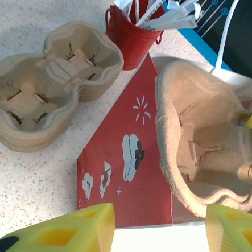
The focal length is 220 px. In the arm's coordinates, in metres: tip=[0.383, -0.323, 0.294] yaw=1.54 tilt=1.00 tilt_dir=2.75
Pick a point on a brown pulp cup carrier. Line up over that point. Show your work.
Brown pulp cup carrier: pixel (202, 139)
Where the gripper would land: (69, 228)
Gap right in the image ≈ 0.070 m
Gap up in the image ≈ 0.068 m
Image right, in the arm's axes = (cos(yaw), sin(yaw)) = (cos(1.54), sin(1.54)) = (0.031, 1.000)
Image up, in the arm's axes = (-sin(yaw), cos(yaw)) = (-1.000, 0.031)
Move = gap right · image right + gap up · image up = 0.070 · (0.031, 1.000) + 0.068 · (-1.000, 0.031) = (-0.066, 0.072) m
Goal = tip + move = (0.383, -0.323) + (-0.066, 0.072) = (0.317, -0.251) m
Distance to move = √((-0.066)² + 0.072²) = 0.098 m
Lined up already (within 0.02 m)? 0.098 ≥ 0.02, so no
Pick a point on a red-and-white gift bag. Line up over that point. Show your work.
Red-and-white gift bag: pixel (128, 162)
Where the gripper would land: (69, 228)
Gap right in the image ≈ 0.008 m
Gap up in the image ≈ 0.042 m
Image right, in the arm's axes = (cos(yaw), sin(yaw)) = (cos(1.54), sin(1.54)) = (0.031, 1.000)
Image up, in the arm's axes = (-sin(yaw), cos(yaw)) = (-1.000, 0.031)
Move = gap right · image right + gap up · image up = 0.008 · (0.031, 1.000) + 0.042 · (-1.000, 0.031) = (-0.042, 0.009) m
Goal = tip + move = (0.383, -0.323) + (-0.042, 0.009) = (0.341, -0.314) m
Distance to move = √((-0.042)² + 0.009²) = 0.043 m
Lined up already (within 0.02 m)? 0.043 ≥ 0.02, so no
